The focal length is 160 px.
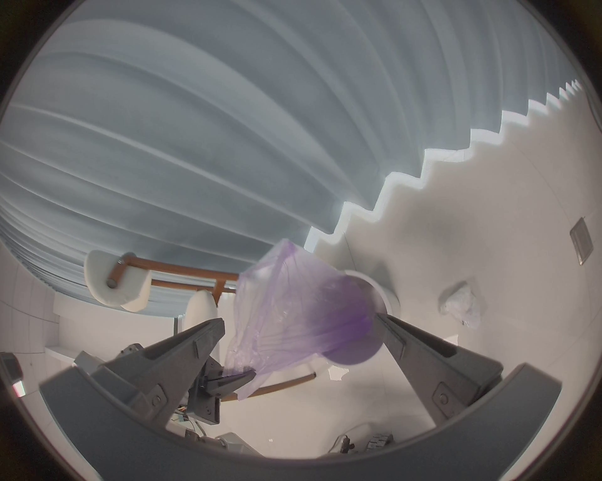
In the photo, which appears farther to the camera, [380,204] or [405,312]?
[380,204]

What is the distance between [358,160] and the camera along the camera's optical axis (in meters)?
0.445

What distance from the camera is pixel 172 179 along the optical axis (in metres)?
0.379

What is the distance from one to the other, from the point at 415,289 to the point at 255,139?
64.3 cm

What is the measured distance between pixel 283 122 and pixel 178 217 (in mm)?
531

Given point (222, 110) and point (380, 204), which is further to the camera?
point (380, 204)

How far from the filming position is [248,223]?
0.586 meters

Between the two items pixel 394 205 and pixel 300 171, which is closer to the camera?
pixel 300 171

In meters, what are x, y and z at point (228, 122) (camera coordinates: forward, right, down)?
(0.314, -0.171, -0.281)

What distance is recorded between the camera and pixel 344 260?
66.1 centimetres

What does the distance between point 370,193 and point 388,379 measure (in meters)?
0.638

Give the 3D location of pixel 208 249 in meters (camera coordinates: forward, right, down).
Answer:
(0.656, -0.401, 0.032)

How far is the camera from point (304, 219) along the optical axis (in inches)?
22.52

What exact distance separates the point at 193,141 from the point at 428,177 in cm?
74.7

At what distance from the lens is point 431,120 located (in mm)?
345

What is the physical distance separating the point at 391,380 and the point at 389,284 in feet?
1.084

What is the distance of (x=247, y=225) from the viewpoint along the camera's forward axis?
1.921ft

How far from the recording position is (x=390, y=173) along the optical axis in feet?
1.869

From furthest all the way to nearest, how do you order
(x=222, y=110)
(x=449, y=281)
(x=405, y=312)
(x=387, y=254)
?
(x=387, y=254), (x=405, y=312), (x=449, y=281), (x=222, y=110)

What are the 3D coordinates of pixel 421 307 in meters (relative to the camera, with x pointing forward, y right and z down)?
(0.416, 0.374, 0.204)

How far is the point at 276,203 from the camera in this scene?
18.57 inches

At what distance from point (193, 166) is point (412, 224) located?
67.1 cm

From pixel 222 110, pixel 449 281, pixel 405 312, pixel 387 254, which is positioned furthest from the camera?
pixel 387 254
